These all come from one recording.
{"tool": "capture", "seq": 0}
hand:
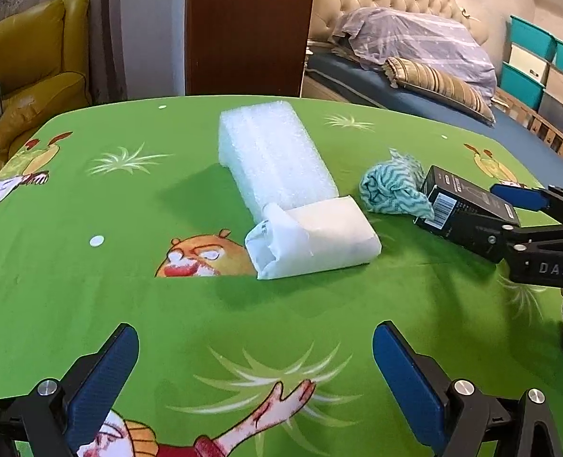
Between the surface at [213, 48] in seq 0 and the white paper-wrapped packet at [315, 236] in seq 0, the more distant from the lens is the surface at [213, 48] in seq 0.
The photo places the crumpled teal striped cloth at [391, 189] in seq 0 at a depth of 19.3 cm.
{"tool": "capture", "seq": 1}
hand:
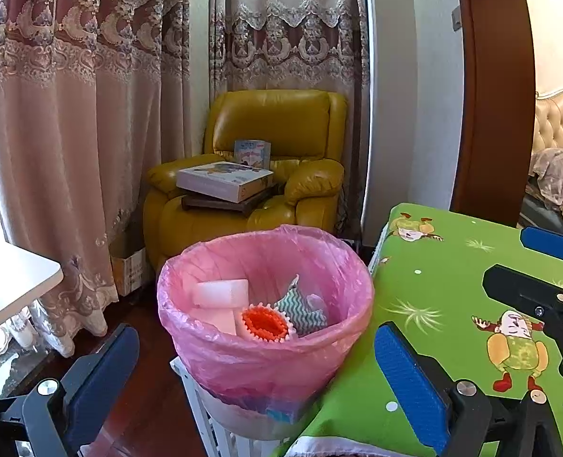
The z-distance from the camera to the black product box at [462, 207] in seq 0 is 18.2 cm.
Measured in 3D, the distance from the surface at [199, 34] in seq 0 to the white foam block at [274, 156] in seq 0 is 51.2 cm.
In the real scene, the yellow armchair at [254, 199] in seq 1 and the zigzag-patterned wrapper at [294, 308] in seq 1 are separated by 89.1 cm, point to point.
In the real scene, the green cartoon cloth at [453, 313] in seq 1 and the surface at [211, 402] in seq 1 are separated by 32.0 cm, point to point.
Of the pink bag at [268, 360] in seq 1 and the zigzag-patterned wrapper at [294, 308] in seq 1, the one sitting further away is the zigzag-patterned wrapper.
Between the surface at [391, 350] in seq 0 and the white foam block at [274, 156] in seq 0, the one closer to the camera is the surface at [391, 350] in seq 0.
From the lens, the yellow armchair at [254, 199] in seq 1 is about 122.8 cm away.
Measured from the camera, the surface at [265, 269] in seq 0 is 15.0 cm away.
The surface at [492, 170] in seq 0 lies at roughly 33.8 cm from the camera.
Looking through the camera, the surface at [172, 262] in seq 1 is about 33.4 cm away.
